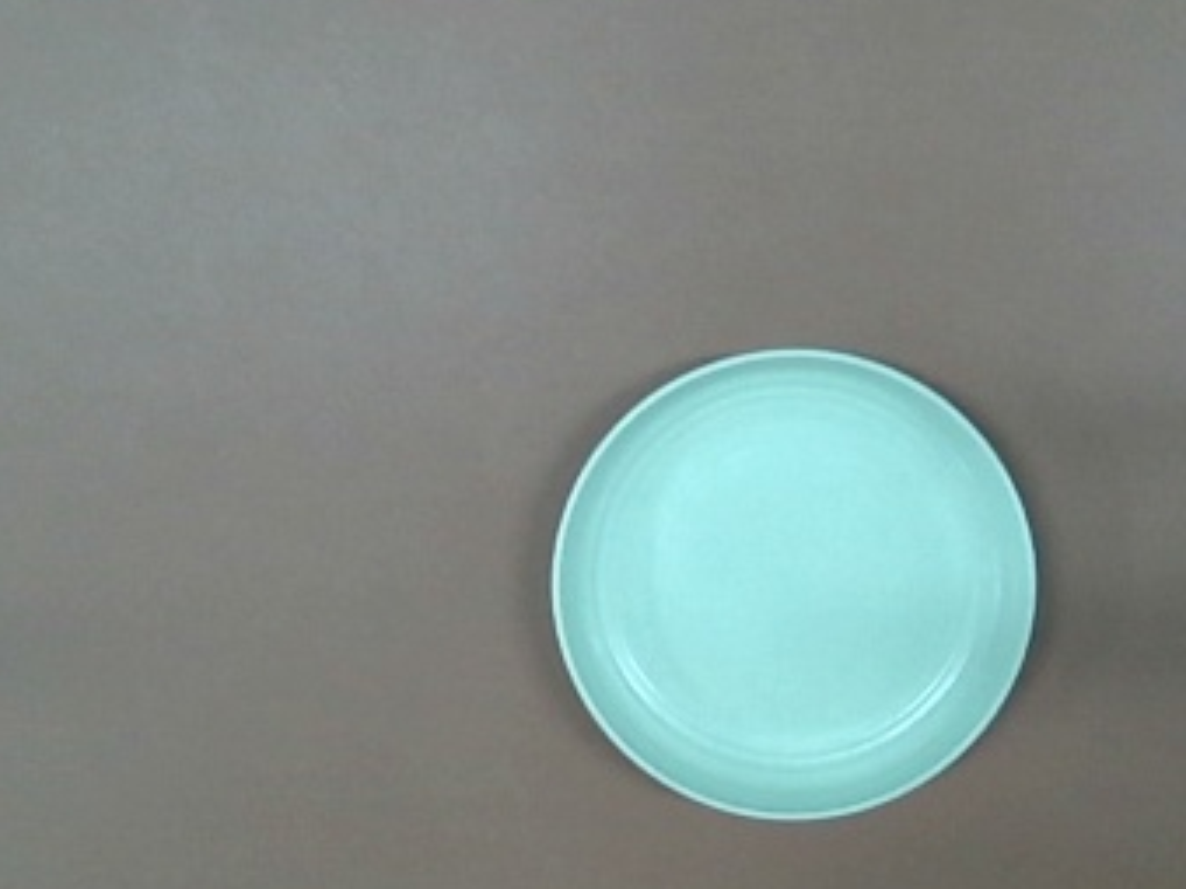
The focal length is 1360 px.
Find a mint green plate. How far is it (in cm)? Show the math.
Pixel: (788, 589)
Endpoints: (551, 586), (1037, 586)
Size in the image = 1037 - 551 = 486 px
True size: about 20.3 cm
Depth = focal length * true size / size in the image = 1360 * 20.3 / 486 = 56.8 cm
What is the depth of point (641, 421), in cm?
56.1
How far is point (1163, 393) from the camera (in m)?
0.57
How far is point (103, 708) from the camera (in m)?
0.60
